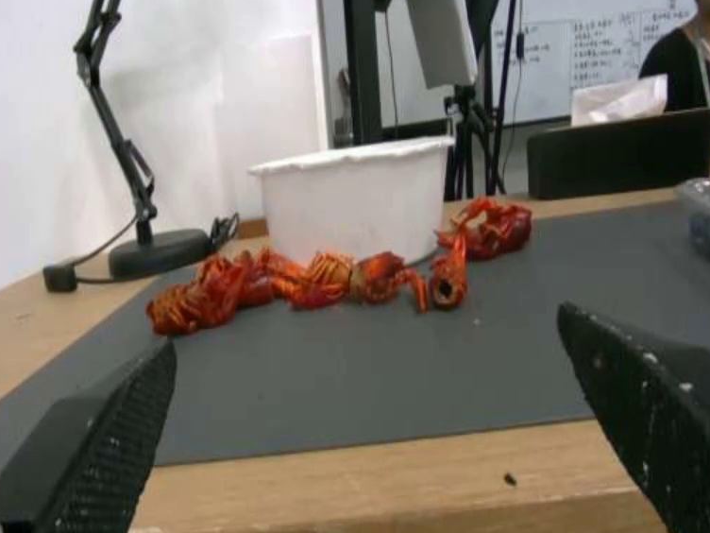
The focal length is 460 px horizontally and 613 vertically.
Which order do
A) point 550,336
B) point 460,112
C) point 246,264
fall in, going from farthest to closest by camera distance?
1. point 460,112
2. point 246,264
3. point 550,336

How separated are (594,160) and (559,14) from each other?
2054 mm

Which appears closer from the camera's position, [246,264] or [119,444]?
[119,444]

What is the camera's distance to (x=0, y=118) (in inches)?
30.47

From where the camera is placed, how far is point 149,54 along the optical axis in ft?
2.512

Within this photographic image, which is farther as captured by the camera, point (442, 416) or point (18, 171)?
point (18, 171)

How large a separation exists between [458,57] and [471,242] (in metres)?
0.950

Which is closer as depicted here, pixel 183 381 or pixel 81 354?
pixel 183 381

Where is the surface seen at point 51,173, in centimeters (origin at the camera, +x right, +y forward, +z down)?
(-54.5, 79.3, -12.5)

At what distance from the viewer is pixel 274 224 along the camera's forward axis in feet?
1.546

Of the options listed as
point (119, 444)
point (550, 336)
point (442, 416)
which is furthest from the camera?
point (550, 336)

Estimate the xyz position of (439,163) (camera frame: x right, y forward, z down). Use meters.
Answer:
(0.081, 0.456, -0.074)

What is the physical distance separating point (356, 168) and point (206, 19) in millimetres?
485

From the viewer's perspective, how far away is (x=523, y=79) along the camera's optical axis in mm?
2488

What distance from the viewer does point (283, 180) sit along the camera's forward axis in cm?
44.1

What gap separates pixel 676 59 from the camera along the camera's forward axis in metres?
1.845

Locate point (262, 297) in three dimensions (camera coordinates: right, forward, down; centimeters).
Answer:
(-8.4, 41.3, 2.1)

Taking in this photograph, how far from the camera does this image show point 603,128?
0.683 meters

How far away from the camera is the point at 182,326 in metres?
0.363

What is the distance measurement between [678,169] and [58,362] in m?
0.784

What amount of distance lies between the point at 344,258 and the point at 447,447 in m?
0.216

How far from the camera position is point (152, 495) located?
19.4 cm

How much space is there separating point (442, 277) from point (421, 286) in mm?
21
